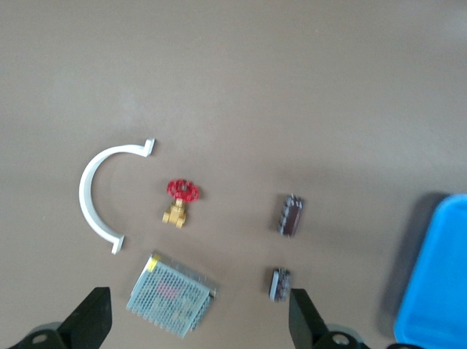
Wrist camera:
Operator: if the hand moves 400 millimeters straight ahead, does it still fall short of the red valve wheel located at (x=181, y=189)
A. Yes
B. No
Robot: B
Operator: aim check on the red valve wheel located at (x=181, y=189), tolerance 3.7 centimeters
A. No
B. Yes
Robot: A
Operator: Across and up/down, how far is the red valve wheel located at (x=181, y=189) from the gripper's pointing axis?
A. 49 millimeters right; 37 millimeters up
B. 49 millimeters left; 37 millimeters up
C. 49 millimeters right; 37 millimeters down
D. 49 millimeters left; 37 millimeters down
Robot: B
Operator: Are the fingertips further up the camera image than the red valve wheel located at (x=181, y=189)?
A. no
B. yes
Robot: A
